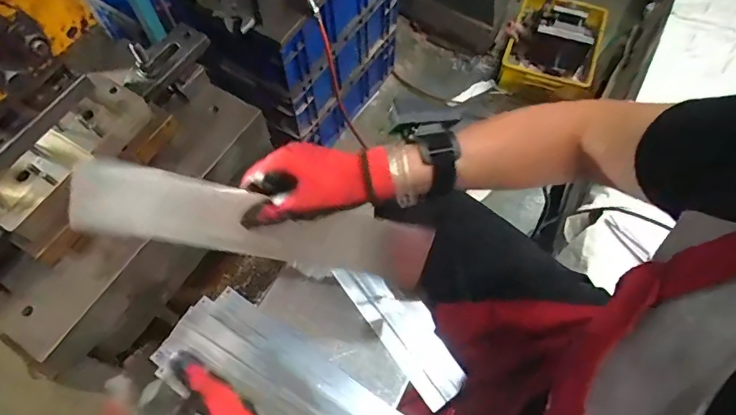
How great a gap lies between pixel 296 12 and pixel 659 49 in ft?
2.591

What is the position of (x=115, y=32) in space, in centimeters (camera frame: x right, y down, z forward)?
(-71.0, -49.2, 129.4)

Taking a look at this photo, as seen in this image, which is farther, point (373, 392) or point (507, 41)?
point (507, 41)

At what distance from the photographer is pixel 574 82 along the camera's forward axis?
132.4 centimetres

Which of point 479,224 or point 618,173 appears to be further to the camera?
point 479,224

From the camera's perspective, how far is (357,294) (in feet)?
2.094

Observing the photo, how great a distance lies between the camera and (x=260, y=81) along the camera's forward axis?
104.8 centimetres

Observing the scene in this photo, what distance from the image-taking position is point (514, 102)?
4.649 ft

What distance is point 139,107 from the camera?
20.71 inches

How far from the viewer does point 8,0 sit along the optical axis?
320 mm

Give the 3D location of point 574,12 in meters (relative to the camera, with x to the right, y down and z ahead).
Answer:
(0.607, -0.572, 1.350)

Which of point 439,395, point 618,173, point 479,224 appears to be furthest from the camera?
point 439,395

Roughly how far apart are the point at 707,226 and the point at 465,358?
38.2cm

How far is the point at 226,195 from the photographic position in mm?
407

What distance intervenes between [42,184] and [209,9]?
0.540m

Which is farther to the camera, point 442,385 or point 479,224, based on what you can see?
point 442,385

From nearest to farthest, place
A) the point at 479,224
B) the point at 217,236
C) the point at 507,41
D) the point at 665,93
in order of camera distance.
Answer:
the point at 217,236 → the point at 479,224 → the point at 665,93 → the point at 507,41

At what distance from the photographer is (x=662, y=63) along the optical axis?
3.321 feet

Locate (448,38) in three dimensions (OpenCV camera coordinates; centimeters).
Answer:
(27.4, -57.9, 157.4)

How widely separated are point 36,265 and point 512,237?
21.09 inches

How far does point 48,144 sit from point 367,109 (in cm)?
103.7

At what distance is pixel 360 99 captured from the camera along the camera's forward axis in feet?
4.574

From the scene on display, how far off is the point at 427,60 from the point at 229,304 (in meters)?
1.166
